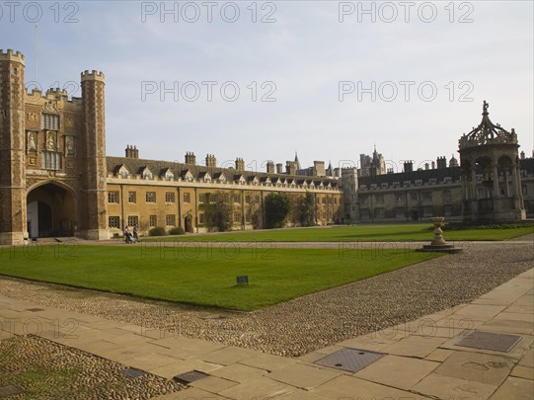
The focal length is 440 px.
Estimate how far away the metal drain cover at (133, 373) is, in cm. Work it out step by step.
Endpoints: (123, 369), (145, 375)
Actual size ≈ 26.5 cm
Apparent size = √((145 - 123)² + (375 - 369)²) = 23 px
Depth = focal length · actual size / apparent size = 440 · 26.5 / 23 = 507.0 cm
